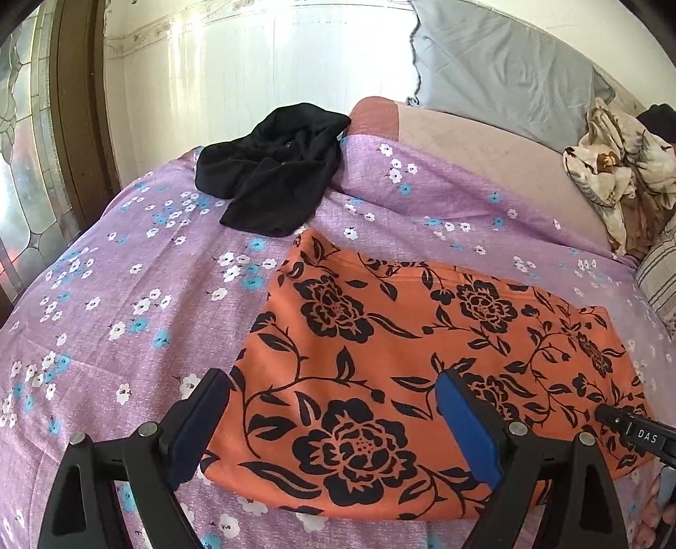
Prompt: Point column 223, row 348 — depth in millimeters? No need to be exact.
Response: roughly 230mm

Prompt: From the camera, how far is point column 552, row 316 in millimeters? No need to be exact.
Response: roughly 264mm

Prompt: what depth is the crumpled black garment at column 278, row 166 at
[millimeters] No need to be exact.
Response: roughly 423mm

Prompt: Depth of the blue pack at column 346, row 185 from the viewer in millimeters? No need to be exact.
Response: There isn't a blue pack in this view.

